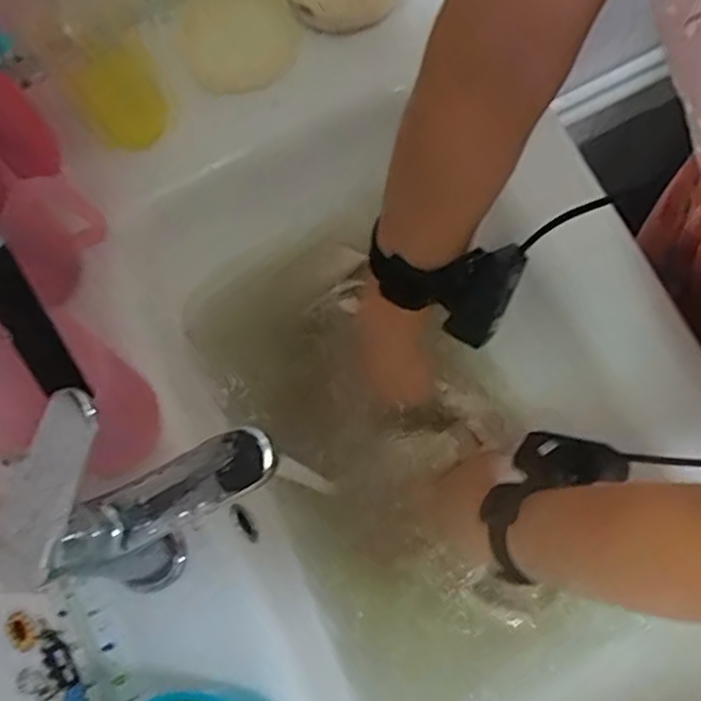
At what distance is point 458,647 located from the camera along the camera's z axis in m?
0.50

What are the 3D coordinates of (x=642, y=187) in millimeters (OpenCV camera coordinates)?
(226, -123, 539)

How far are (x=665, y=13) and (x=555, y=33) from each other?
69mm

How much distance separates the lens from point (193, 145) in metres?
0.57

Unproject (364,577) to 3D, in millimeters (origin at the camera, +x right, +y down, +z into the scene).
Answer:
(11, 180, 521)

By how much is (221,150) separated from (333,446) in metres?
0.25

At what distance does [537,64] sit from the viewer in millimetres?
354

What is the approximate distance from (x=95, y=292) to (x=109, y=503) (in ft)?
0.70

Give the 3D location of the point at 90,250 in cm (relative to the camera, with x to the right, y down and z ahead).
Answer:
(-18.9, -6.9, 53.7)

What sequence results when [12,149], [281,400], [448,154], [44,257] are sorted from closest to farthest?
[448,154] → [44,257] → [281,400] → [12,149]

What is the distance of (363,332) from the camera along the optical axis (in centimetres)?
55.8

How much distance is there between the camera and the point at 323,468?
1.852 ft

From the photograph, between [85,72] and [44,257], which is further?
[85,72]

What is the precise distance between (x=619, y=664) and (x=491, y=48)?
16.30 inches

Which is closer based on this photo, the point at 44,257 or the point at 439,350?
the point at 44,257

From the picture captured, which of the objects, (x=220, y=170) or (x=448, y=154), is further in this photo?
(x=220, y=170)

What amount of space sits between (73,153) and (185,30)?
0.16 meters

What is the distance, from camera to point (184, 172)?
22.78 inches

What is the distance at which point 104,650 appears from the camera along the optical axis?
44.5 centimetres

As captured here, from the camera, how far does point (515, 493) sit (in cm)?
41.3

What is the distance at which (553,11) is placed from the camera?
1.087ft

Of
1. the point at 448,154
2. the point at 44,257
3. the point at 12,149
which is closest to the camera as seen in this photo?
the point at 448,154

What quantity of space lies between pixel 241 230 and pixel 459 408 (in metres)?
0.24
